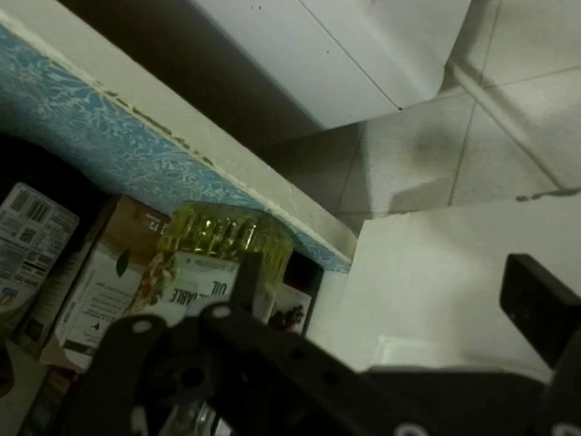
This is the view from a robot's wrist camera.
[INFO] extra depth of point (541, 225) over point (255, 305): 0.071 meters
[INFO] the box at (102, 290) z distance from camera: 0.334 meters
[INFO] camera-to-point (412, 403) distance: 0.077 meters
